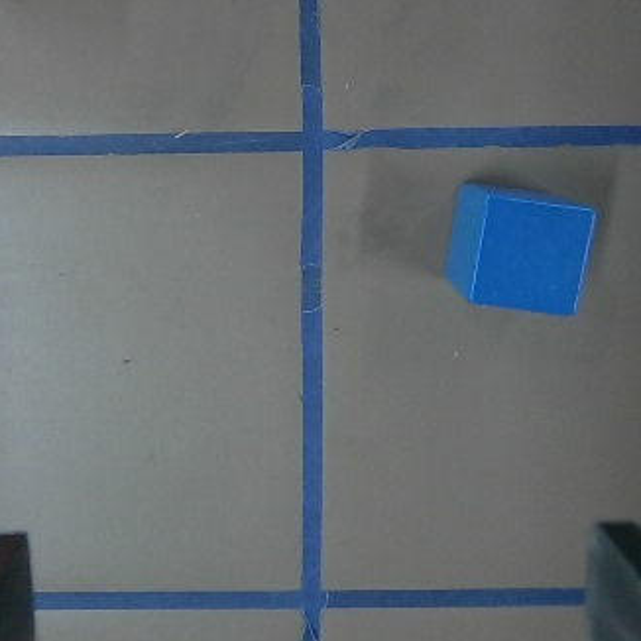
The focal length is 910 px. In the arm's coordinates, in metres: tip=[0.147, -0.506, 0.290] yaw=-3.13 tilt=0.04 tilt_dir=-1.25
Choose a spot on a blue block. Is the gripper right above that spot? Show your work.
Blue block: pixel (518, 242)
Going straight down, the gripper lands at: (269, 289)
Error right in the picture ≈ 0.106 m
Error up in the picture ≈ 0.026 m
Picture right, in the arm's axes = (cos(yaw), sin(yaw)) = (cos(-3.13), sin(-3.13)) = (-1.000, -0.012)
Picture up, in the arm's axes = (-sin(yaw), cos(yaw)) = (0.012, -1.000)
Move = error right · picture right + error up · picture up = 0.106 · (-1.000, -0.012) + 0.026 · (0.012, -1.000) = (-0.106, -0.027) m
Goal = tip + move = (0.147, -0.506) + (-0.106, -0.027) = (0.041, -0.533) m
Distance to move = √((-0.106)² + (-0.027)²) = 0.109 m
Lined up (within 0.02 m)? 0.109 ≥ 0.02, so no
